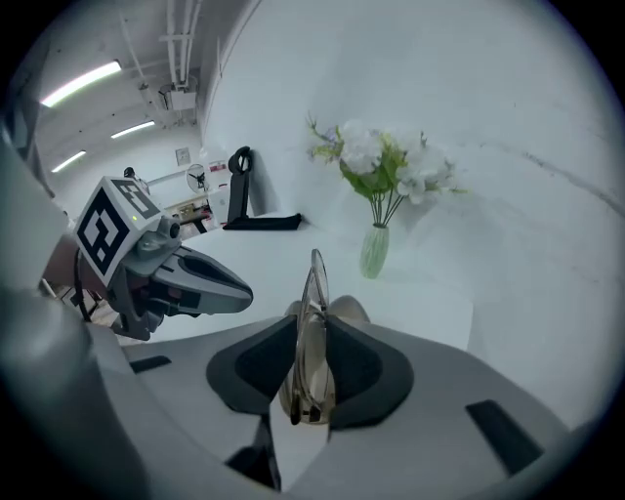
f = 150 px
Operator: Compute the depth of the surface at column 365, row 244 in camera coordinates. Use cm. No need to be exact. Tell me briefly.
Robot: Maybe 30 centimetres.
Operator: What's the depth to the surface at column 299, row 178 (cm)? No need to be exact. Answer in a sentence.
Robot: It's about 55 centimetres away.
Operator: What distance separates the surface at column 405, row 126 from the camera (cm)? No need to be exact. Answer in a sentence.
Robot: The camera is 22 centimetres from the surface at column 405, row 126.
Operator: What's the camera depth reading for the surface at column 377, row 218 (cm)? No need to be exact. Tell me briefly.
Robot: Estimated at 28 centimetres.
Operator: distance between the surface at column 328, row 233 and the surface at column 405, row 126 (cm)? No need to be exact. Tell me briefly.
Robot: 39 centimetres or so.
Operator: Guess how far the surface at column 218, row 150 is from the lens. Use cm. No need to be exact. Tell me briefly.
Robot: Close to 120 centimetres.
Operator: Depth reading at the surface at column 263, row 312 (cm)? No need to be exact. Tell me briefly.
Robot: About 27 centimetres.
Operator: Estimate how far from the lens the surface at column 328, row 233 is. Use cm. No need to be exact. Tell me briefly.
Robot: Depth: 53 centimetres.
